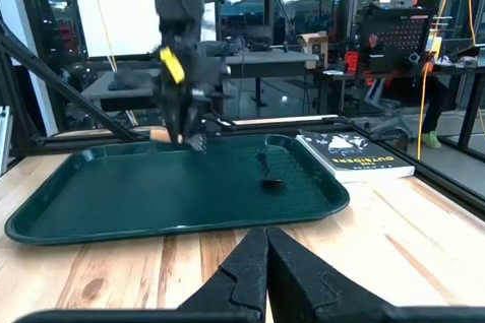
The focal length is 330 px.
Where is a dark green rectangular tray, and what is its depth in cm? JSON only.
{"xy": [139, 189], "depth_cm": 53.6}
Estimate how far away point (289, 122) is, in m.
0.816
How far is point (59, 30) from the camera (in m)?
3.103
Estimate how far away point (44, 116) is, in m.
3.183
